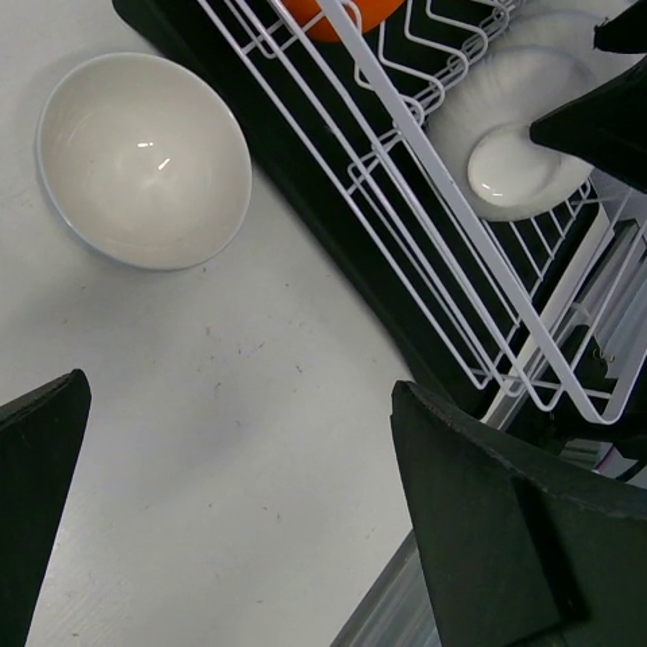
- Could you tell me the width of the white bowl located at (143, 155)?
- 11.6 centimeters.
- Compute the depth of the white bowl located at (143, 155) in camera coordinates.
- 32.9 centimeters.
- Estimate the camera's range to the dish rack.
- 48.3 centimeters.
